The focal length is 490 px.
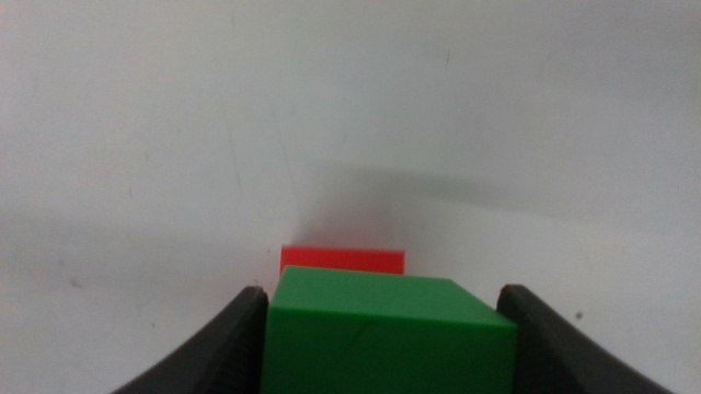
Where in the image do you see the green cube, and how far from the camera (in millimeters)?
(390, 339), 102 millimeters

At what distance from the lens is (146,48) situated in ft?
0.80

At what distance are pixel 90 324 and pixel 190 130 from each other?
0.332ft

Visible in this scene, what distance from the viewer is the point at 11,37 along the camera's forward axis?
0.24 metres

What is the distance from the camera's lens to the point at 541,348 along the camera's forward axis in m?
0.09

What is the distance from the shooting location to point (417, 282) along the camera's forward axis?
7.15 inches

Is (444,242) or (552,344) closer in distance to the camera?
(552,344)

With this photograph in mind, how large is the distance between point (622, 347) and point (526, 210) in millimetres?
85

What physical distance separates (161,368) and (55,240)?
186 mm

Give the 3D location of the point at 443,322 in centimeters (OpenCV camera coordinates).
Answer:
(1.9, 2.7, 10.4)

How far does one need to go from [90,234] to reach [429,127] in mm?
173

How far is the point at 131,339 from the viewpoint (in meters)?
0.23

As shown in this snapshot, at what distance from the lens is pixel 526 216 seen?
0.841 feet

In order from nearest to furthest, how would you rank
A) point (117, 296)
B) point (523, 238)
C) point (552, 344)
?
point (552, 344)
point (117, 296)
point (523, 238)

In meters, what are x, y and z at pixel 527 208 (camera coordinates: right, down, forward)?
(0.091, 0.006, 0.257)

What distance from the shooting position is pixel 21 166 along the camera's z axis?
0.23 metres

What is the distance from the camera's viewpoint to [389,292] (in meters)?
0.14

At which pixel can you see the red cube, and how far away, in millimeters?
(342,261), 235 millimeters

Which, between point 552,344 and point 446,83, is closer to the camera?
point 552,344
